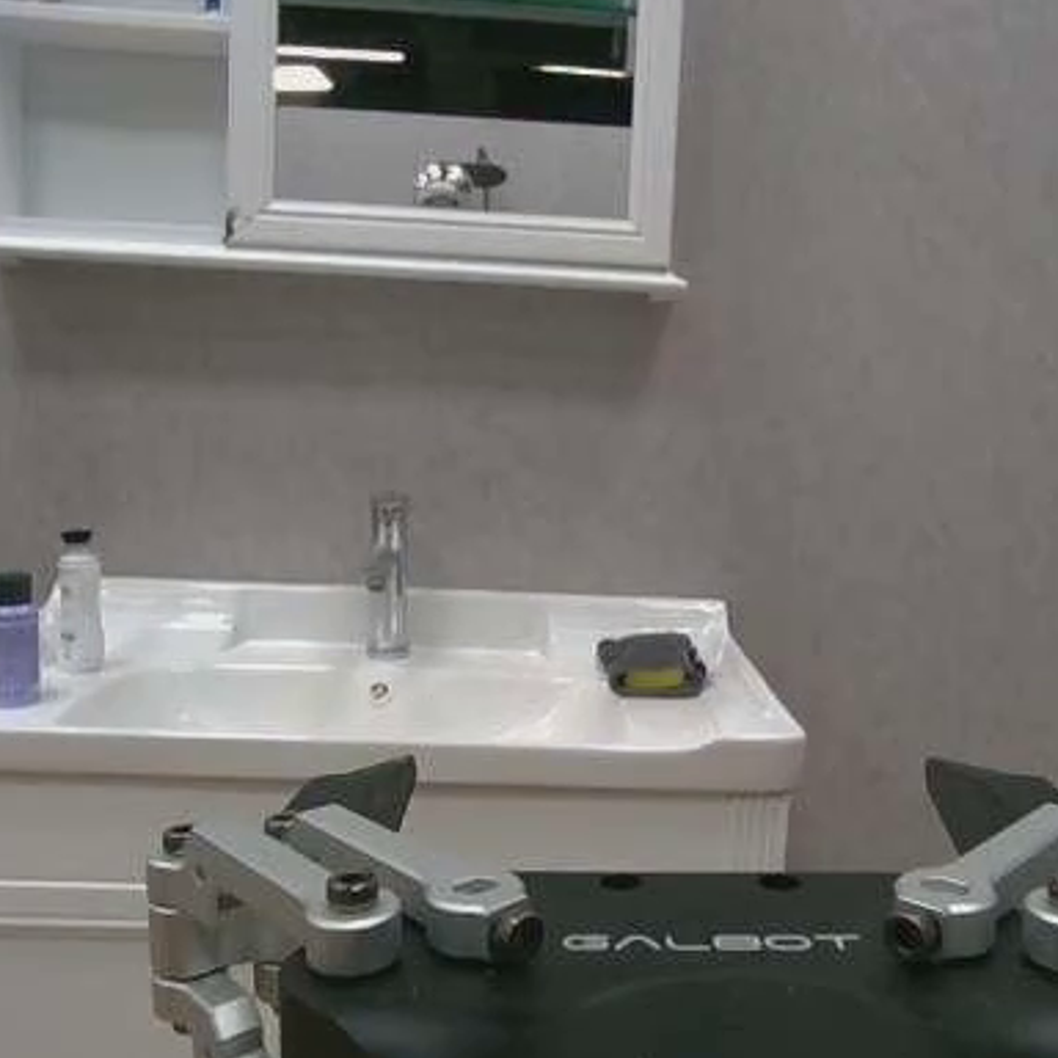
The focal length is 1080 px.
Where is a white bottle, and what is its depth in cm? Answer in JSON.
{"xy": [78, 602], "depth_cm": 111.2}
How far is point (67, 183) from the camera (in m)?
1.236
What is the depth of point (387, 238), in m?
1.164
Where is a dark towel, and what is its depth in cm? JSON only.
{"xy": [654, 662], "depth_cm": 116.6}
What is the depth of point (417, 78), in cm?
117.8
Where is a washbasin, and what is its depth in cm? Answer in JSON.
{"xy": [307, 739], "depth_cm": 85.6}
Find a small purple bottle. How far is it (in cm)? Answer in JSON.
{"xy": [15, 643], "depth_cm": 98.4}
